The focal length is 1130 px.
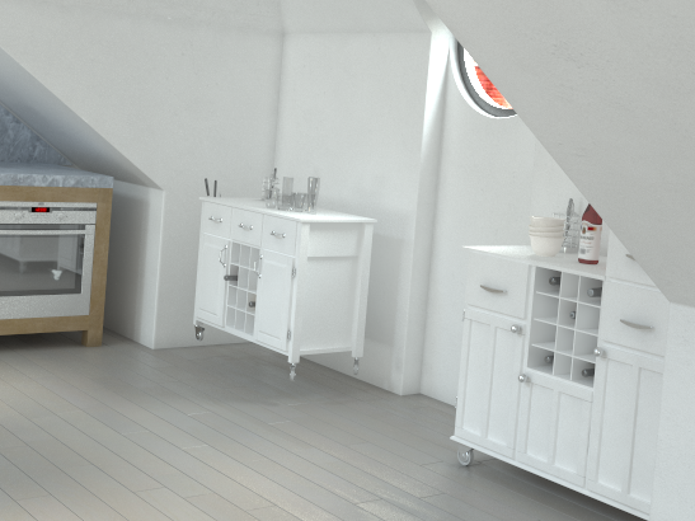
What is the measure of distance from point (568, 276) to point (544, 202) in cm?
79

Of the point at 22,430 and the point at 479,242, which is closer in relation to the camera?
the point at 22,430

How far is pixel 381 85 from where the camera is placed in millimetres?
5976

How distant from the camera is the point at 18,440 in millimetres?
4734

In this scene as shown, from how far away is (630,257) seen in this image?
3.95 metres

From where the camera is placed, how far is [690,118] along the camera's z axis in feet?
8.48

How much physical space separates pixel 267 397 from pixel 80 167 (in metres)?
2.39

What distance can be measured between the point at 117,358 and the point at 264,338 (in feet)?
3.33

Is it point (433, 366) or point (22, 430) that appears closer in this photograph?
point (22, 430)

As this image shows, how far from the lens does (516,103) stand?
119 inches

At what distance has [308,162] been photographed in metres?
6.55

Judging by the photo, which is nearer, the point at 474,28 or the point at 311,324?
the point at 474,28

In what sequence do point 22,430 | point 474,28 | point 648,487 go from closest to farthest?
point 474,28 → point 648,487 → point 22,430

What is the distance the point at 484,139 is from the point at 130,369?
2.22 m

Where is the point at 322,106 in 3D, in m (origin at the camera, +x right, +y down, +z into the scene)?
(-0.15, -0.88, 6.43)

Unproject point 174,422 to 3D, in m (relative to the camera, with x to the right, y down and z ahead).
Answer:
(-0.76, 0.71, 5.13)

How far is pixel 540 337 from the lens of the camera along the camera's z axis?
445 centimetres

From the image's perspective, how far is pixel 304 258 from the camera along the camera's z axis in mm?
5484

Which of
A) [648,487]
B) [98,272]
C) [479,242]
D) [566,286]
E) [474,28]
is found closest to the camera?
[474,28]

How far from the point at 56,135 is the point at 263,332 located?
2.06 meters

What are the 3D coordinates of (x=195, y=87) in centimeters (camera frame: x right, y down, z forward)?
(-87, -99, 645)

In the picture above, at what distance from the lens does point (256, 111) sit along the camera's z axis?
6.70 m

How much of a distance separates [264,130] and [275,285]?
1.48 metres
